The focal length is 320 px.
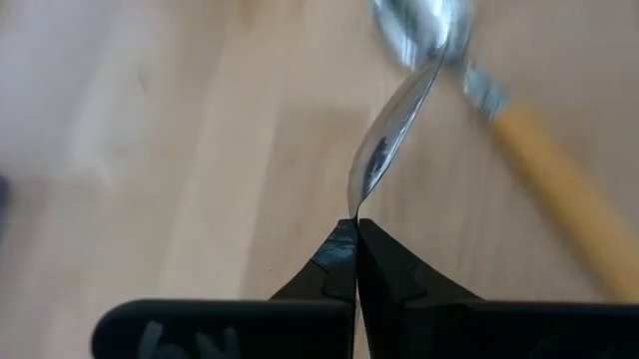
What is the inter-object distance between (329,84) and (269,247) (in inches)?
3.43

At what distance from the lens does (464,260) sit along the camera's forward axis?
0.421 ft

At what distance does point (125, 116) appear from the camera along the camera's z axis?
198 millimetres

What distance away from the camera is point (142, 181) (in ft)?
0.596

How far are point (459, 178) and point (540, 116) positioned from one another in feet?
0.139

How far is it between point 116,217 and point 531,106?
0.216m

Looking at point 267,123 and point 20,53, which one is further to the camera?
point 20,53

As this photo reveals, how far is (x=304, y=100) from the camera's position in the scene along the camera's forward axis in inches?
6.59

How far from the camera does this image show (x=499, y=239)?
12.7cm

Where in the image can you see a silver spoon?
[384, 140]

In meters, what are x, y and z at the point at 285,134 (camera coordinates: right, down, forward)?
(-0.019, -0.024, 0.165)

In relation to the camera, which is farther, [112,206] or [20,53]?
[20,53]

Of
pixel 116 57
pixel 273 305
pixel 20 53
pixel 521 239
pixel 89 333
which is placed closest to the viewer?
pixel 273 305

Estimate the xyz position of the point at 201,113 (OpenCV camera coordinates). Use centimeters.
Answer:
(-6.9, -3.9, 18.3)

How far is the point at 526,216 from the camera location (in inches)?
4.98

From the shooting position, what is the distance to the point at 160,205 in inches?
6.86

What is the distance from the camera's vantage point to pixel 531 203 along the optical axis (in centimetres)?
12.7

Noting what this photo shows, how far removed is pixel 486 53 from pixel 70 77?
0.859 ft
